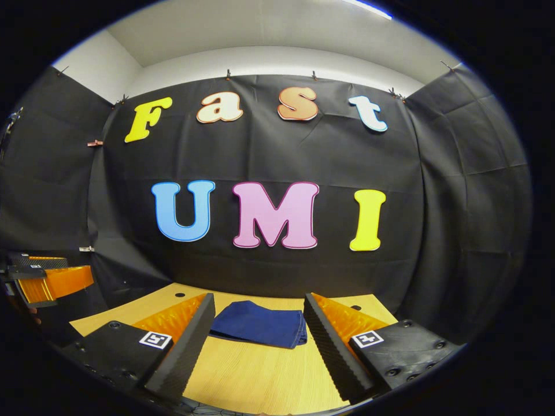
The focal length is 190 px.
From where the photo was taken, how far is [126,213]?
813 millimetres

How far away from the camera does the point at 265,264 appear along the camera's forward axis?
0.810 meters

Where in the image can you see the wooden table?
(255, 375)

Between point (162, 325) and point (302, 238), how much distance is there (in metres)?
0.749

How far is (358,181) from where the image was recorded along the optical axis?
31.25 inches

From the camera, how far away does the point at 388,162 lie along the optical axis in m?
0.786

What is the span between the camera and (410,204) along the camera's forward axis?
0.777 m

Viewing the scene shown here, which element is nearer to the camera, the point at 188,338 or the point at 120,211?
the point at 188,338

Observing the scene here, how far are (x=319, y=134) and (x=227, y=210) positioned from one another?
594 mm

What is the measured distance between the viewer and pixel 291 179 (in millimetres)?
805

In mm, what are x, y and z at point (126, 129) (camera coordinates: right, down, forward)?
(-940, -595, 790)

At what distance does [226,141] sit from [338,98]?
2.162ft

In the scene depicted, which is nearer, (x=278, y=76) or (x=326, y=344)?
(x=326, y=344)

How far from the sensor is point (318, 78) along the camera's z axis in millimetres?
811

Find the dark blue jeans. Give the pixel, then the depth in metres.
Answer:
[259, 325], 0.516 metres

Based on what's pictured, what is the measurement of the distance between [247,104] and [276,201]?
0.588 metres

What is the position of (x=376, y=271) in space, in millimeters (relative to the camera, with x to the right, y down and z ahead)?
(505, 354, 789)

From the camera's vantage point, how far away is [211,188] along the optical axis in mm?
812
